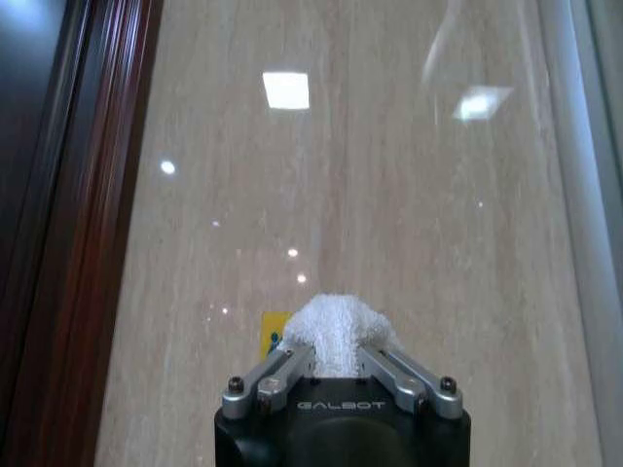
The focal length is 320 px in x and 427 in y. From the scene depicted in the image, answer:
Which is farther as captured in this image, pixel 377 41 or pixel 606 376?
pixel 377 41

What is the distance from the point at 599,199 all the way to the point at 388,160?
0.223 metres

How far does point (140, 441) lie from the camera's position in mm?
307

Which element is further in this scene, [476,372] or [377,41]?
[377,41]

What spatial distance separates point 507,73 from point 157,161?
0.434 m

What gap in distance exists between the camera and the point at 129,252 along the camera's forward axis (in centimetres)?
34.6

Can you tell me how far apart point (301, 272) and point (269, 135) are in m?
0.131

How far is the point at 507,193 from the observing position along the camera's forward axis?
1.175 feet

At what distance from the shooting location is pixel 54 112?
460 millimetres

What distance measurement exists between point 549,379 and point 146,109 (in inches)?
19.52

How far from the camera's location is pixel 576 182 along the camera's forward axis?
356 millimetres

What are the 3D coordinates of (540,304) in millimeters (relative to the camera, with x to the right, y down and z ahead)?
(235, 50, 331)

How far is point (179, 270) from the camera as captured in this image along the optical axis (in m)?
0.341

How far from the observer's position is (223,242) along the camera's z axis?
347 mm

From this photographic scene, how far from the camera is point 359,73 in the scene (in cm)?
39.3

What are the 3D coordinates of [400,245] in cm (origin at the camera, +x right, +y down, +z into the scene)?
(9.2, 0.4, 34.5)

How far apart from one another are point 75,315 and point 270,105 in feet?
0.881

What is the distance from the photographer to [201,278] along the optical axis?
339mm

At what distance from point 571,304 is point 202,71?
1.522ft

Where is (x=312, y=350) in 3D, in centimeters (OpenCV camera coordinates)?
(-0.2, 4.6, 17.5)

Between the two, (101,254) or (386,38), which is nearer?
(101,254)
